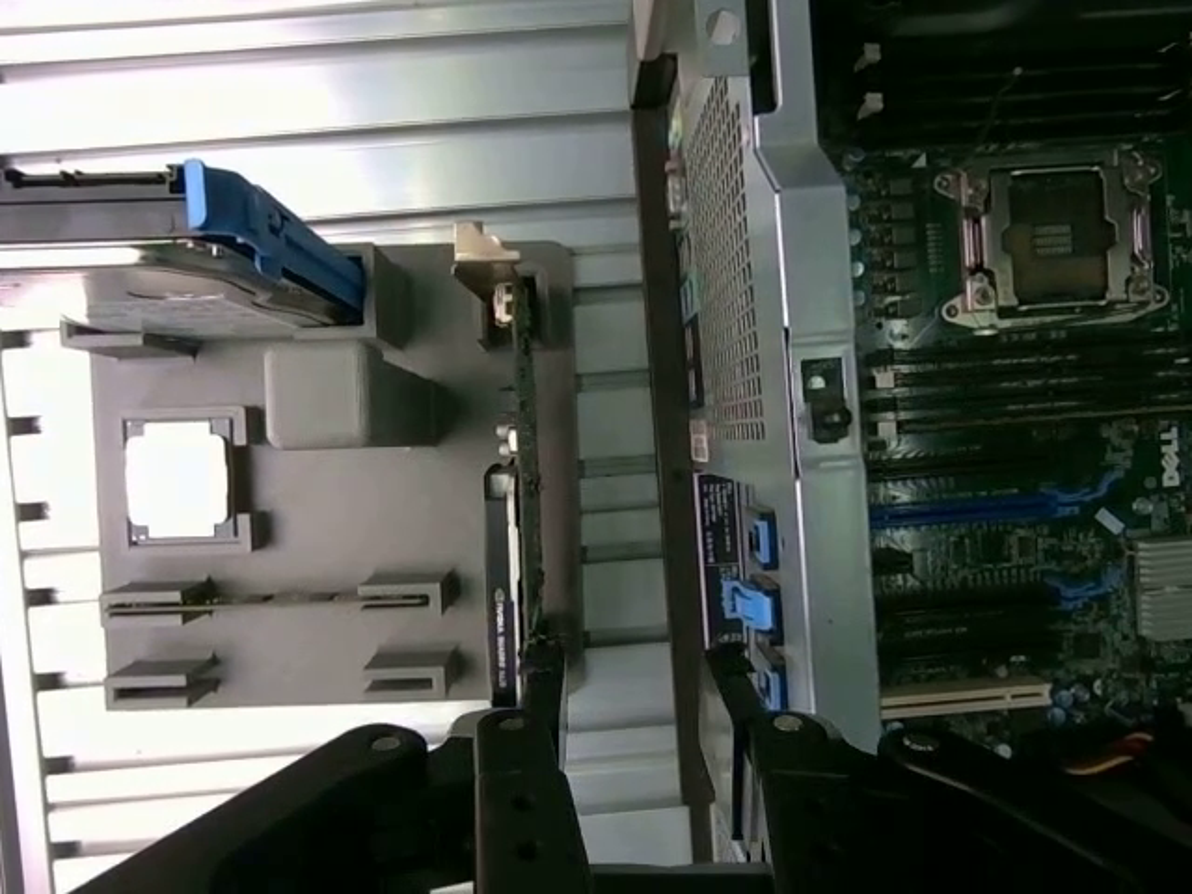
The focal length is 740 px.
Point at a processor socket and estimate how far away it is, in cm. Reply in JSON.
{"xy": [1056, 252], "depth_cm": 31.6}
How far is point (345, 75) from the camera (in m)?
0.333
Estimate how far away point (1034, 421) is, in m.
0.317
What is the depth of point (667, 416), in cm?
32.0
